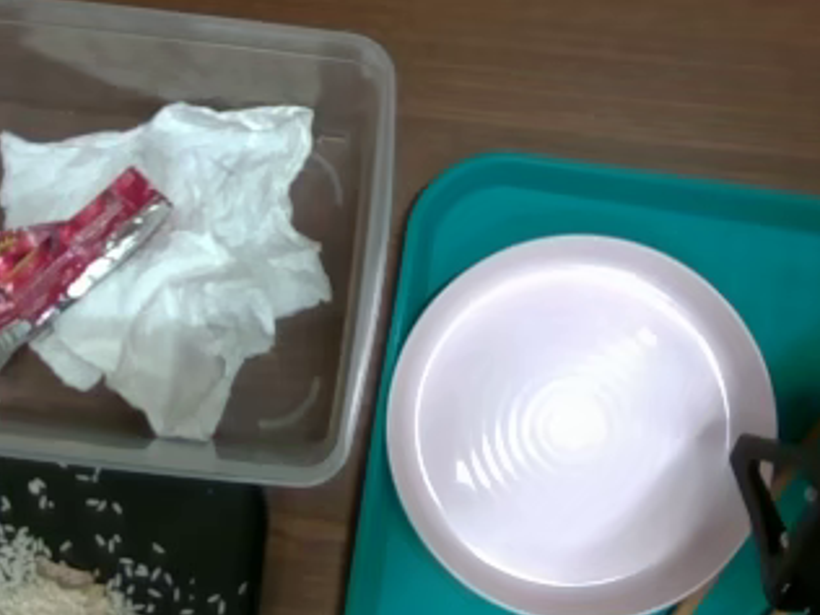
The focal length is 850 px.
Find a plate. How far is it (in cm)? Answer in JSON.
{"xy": [579, 380], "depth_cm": 42.3}
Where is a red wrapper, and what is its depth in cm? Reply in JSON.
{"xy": [1, 284], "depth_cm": 40.4}
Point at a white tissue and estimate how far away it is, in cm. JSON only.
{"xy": [164, 330], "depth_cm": 41.2}
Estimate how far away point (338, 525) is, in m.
0.427
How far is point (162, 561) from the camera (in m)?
0.424
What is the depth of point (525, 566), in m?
0.417
